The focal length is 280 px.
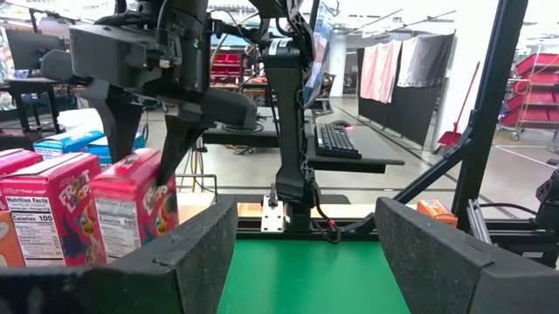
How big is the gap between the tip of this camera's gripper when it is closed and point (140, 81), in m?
0.166

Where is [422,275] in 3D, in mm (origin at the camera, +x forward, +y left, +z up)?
(77, -39, -32)

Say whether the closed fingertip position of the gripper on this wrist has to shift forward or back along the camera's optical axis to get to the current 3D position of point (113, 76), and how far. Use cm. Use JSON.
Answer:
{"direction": "forward", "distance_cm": 8.5}

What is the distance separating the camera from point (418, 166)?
3648 mm

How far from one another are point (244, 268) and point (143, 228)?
1.026 ft

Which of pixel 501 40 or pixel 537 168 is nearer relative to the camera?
pixel 501 40

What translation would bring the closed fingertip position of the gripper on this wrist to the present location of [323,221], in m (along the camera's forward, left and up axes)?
(0.553, -0.087, -0.125)

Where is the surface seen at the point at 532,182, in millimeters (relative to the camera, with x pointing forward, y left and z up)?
(3133, -2804, -260)

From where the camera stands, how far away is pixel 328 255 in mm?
573

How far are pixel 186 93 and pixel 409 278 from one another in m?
0.235

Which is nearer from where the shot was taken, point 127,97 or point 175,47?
point 175,47

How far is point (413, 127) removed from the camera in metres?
4.576

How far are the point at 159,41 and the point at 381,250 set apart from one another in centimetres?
56.0

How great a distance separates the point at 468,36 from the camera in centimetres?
374.1

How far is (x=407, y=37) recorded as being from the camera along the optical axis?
498.3 cm

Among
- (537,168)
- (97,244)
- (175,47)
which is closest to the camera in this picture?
(175,47)

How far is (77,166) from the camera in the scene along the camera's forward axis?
271 mm

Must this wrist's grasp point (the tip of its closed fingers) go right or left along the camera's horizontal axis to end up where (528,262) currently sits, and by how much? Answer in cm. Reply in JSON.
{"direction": "right", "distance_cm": 4.3}

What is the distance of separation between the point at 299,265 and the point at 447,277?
50.5 cm

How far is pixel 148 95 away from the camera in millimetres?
253

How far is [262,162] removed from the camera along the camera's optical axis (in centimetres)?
349.7

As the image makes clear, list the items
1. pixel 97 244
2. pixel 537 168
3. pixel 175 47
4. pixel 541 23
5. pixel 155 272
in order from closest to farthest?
pixel 155 272
pixel 175 47
pixel 97 244
pixel 537 168
pixel 541 23

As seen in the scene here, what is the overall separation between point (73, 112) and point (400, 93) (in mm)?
4807

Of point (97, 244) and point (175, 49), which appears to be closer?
point (175, 49)

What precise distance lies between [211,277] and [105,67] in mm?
181

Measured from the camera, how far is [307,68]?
47.5 cm

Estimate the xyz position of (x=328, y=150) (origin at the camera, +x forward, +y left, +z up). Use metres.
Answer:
(0.988, -0.163, 0.032)
